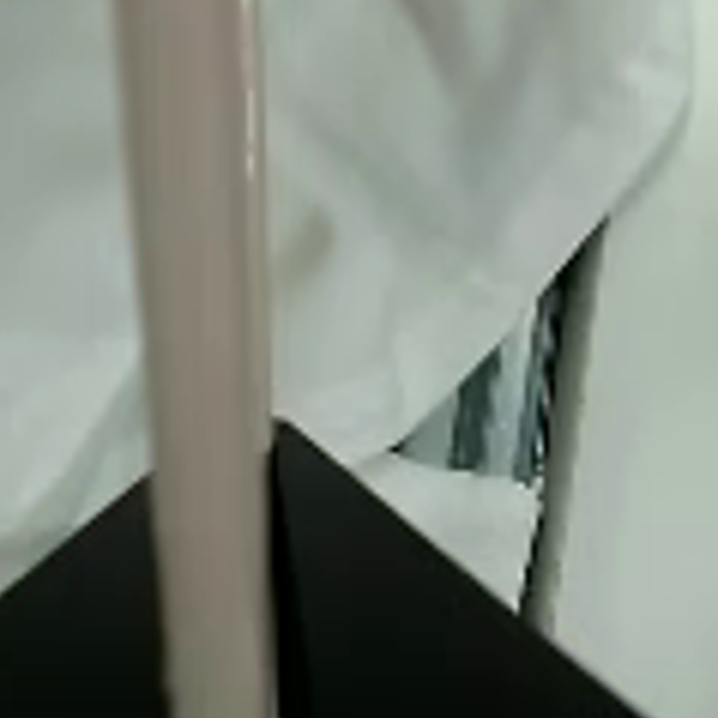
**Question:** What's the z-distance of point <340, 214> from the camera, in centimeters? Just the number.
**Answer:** 33.6

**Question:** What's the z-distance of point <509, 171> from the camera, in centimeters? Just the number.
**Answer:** 34.5

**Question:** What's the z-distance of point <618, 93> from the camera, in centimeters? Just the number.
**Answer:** 34.8

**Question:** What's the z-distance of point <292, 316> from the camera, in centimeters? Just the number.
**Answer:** 33.2

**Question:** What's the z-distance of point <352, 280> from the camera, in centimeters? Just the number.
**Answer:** 33.7

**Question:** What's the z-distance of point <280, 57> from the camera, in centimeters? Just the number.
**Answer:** 33.2

